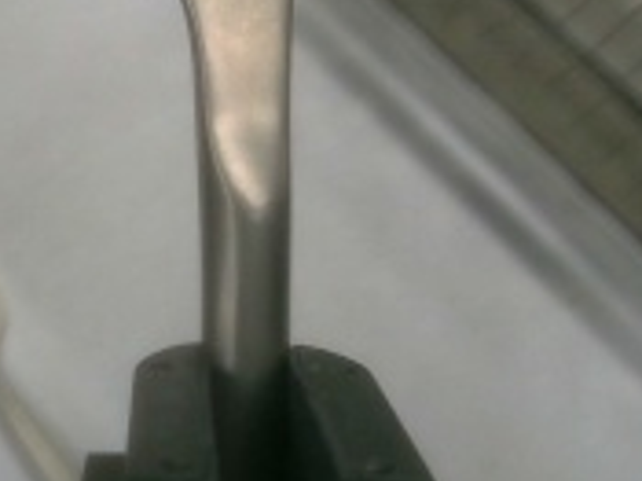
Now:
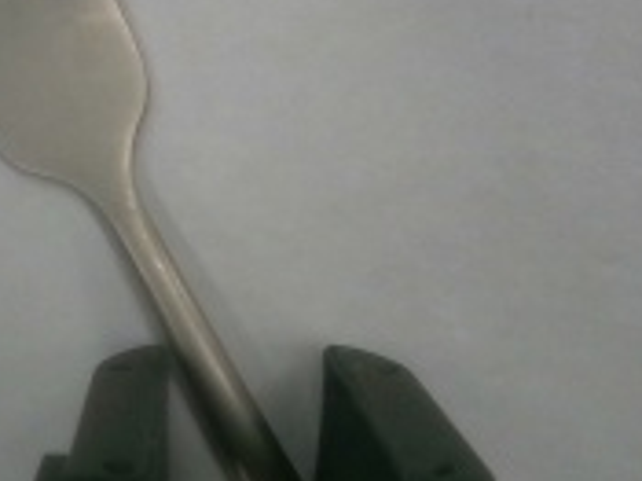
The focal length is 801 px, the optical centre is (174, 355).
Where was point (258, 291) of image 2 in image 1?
[85, 428]
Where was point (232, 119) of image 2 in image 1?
[56, 327]
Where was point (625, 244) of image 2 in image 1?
hidden
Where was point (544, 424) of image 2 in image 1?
out of view
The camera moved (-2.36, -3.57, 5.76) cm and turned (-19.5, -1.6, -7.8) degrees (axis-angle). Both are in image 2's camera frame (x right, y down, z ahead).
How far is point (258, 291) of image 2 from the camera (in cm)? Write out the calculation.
Same point in image 1: (85, 428)
Lens distortion: small
With the camera's turn undone = (85, 428) rotated by (19.5, 1.6, 7.8) degrees = (115, 140)
Disparity in y = 140 − 291 = -151 px
Pixels from centre = 140 − 355 = -215 px
Depth = (focal length × move down − pixels from centre × move ahead) / disparity = (801 × (-3.57) − (-215) × 5.76) / (-151) = (-2859.57 − (-1238.4)) / (-151) = -1621.17 / (-151) = 10.7 cm
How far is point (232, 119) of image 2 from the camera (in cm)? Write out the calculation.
Same point in image 1: (56, 327)
Lens distortion: small
With the camera's turn undone = (56, 327) rotated by (19.5, 1.6, 7.8) degrees = (96, 25)
Disparity in x = 96 − 232 = -136 px
Pixels from centre = 96 − 174 = -78 px
Depth = (focal length × move right − pixels from centre × move ahead) / disparity = (801 × (-2.36) − (-78) × 5.76) / (-136) = (-1890.36 − (-449.28)) / (-136) = -1441.08 / (-136) = 10.6 cm
